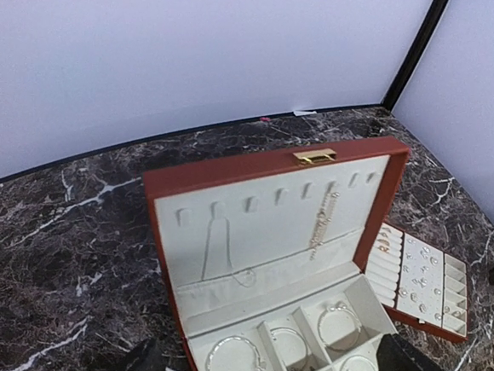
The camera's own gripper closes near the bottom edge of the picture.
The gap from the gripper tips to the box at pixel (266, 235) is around 16.0 centimetres.
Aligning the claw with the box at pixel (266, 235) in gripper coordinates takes 0.3 centimetres to the left and 4.2 centimetres down.
